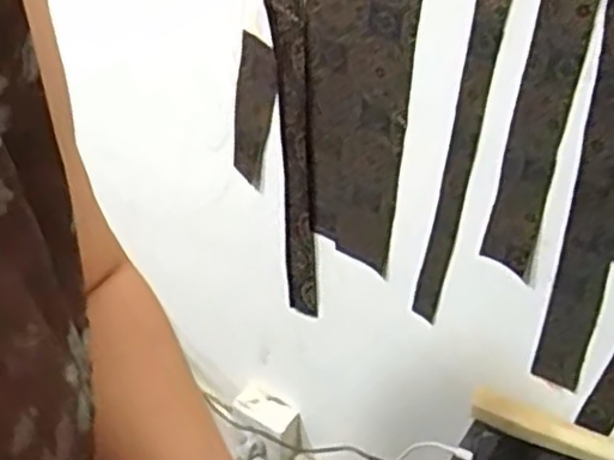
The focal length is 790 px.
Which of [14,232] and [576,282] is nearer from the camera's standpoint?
[14,232]

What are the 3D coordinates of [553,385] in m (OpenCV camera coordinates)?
(0.245, 0.154, 0.770)

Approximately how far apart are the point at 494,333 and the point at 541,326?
51 mm

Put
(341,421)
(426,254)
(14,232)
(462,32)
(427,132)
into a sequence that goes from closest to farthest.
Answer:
(14,232), (462,32), (427,132), (426,254), (341,421)

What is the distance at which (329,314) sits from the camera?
0.921 m

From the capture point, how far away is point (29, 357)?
0.235 meters

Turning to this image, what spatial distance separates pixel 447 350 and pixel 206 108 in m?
0.372

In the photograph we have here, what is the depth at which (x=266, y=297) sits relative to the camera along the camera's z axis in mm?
973

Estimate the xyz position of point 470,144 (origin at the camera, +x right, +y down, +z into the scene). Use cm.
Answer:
(14.5, -7.5, 69.3)

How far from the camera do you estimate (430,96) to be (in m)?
0.691

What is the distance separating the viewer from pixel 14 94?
245 millimetres

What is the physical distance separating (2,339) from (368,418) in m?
0.769

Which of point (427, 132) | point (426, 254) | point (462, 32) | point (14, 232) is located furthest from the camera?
point (426, 254)

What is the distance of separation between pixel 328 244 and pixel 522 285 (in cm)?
22.2

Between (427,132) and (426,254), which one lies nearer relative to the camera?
(427,132)

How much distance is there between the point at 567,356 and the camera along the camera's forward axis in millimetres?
746

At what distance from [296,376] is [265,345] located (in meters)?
0.057

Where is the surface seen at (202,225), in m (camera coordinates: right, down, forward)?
(-0.127, -0.005, 0.969)

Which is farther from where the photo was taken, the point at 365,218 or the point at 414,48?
the point at 365,218

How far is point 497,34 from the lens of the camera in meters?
0.627

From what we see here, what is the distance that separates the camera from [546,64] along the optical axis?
613 mm

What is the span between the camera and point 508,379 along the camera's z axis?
0.794m

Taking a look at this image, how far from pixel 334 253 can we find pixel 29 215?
24.87 inches
